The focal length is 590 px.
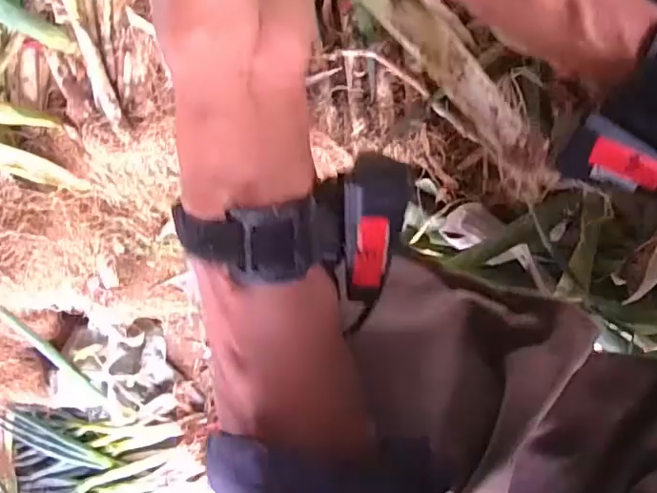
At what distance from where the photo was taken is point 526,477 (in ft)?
1.244

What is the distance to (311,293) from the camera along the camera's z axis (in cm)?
28.3

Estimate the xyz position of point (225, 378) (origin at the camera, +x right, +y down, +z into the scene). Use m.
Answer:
(-0.053, 0.064, 0.283)

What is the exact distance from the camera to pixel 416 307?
389mm

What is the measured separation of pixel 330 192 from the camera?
0.904 ft

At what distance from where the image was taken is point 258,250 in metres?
0.254

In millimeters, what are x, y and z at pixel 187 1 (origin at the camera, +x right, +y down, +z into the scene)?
(-60, -94, 215)

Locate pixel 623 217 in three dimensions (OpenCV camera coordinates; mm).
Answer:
(340, -30, 620)

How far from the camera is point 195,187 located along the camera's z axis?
10.00 inches

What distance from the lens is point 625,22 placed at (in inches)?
8.26

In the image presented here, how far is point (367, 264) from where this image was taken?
0.912ft

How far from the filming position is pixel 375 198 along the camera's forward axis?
264 millimetres
